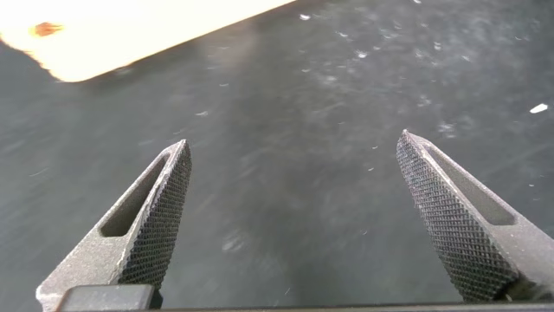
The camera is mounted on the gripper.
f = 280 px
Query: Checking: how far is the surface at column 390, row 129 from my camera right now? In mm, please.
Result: About 339 millimetres.
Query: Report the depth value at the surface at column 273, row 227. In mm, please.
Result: About 306 millimetres.
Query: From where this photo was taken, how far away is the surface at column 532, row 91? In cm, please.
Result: About 35.7 centimetres.
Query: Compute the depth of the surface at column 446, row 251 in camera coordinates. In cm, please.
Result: About 8.9 centimetres.
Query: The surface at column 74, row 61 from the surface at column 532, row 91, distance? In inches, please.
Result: About 21.9 inches.
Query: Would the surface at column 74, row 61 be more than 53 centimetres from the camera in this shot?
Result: No.
